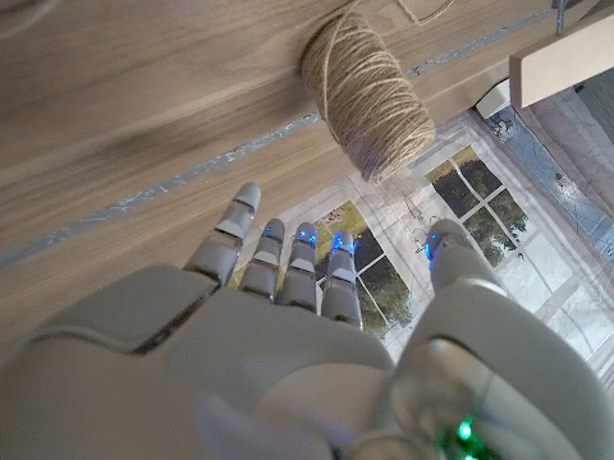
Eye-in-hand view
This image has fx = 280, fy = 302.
Roughly how far is the surface at <238, 125> from the coil @ <370, 97> in the actual scene? Answer in centimeters. A rough figure will do.
12 cm
Which is farther from the spot the photo was taken from, the coil @ <370, 97> or the surface at <435, 184>?
The surface at <435, 184>
Looking at this photo, is the surface at <275, 179> farther from the camera than the surface at <238, 125>? True or false?
True
closer to camera: the surface at <505, 189> or the surface at <256, 49>?
The surface at <256, 49>
